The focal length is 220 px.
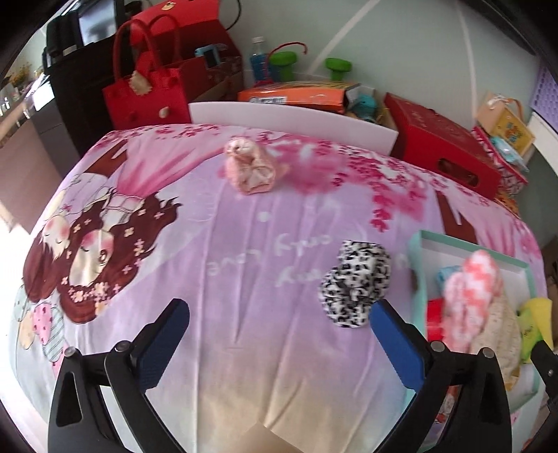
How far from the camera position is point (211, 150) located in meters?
0.299

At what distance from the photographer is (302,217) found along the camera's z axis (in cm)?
23.6

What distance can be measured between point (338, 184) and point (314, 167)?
0.143 feet

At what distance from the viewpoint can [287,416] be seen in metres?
0.128

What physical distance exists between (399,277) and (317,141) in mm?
251

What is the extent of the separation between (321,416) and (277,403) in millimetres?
39

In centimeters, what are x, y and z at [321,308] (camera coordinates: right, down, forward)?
(3.8, 6.1, 18.1)

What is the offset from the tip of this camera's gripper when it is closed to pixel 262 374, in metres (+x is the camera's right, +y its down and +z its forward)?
(-0.012, 0.073, 0.017)

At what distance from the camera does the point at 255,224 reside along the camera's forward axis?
0.227 meters

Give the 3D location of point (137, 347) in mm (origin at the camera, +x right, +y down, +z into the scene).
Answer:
(-55, 42, 63)

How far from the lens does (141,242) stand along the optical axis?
0.677ft

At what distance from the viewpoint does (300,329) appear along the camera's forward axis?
170 millimetres

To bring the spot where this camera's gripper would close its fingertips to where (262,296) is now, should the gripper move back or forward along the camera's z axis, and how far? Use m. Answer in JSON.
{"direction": "forward", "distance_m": 0.055}

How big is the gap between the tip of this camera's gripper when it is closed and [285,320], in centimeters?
5.6

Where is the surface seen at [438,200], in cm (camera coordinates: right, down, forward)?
(25.5, -6.3, 26.8)

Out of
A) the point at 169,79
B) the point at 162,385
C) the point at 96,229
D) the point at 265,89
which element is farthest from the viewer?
the point at 265,89

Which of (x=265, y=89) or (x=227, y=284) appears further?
(x=265, y=89)

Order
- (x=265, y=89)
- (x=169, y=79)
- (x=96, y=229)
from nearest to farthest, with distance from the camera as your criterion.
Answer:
1. (x=96, y=229)
2. (x=169, y=79)
3. (x=265, y=89)

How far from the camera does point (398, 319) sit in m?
0.084

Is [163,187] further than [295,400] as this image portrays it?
Yes

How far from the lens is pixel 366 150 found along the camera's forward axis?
1.072 feet

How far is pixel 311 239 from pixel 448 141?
1.353 ft

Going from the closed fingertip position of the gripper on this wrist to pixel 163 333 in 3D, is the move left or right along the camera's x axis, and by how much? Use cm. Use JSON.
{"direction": "left", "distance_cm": 5.0}

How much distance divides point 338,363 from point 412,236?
17.5 centimetres

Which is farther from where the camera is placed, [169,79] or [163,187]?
[169,79]

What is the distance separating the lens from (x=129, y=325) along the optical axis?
0.514 ft
